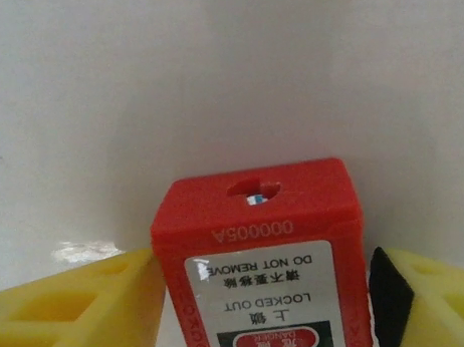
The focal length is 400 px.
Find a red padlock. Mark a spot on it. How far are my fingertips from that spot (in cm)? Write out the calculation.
Where the fingertips would meet: pixel (269, 268), depth ≈ 9.4 cm
Red padlock: pixel (258, 260), depth ≈ 7.2 cm
Ahead = object depth − fingertip depth = 7.2 − 9.4 = -2.2 cm
Right of the fingertips ≈ -0.2 cm
Down from the fingertips ≈ -0.9 cm
Straight-line distance = √(ahead² + right² + down²) = √((-2.2)² + (-0.2)² + (-0.9)²) = 2.4 cm
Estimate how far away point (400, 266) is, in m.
0.08
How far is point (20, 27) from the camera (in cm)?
7.8
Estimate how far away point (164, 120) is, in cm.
8.5
